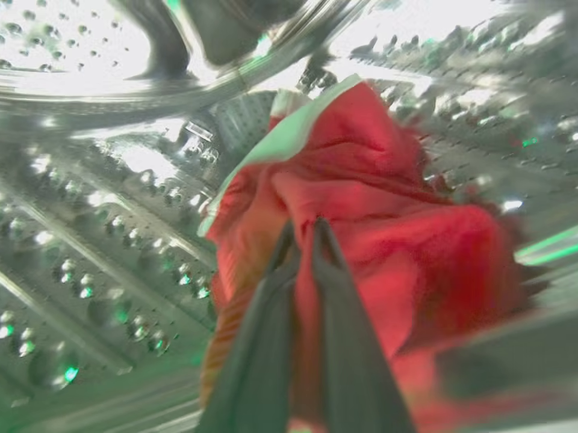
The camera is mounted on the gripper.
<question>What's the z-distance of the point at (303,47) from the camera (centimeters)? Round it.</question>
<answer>Roughly 30 cm.</answer>
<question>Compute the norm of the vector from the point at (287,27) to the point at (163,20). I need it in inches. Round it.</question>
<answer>Around 4 in.</answer>
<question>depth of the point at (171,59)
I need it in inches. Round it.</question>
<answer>I'd say 11 in.</answer>
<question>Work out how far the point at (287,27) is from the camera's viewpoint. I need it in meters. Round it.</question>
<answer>Estimated at 0.29 m.</answer>
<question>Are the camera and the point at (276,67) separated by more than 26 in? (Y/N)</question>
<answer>N.</answer>
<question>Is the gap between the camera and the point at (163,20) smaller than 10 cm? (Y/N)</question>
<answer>N.</answer>
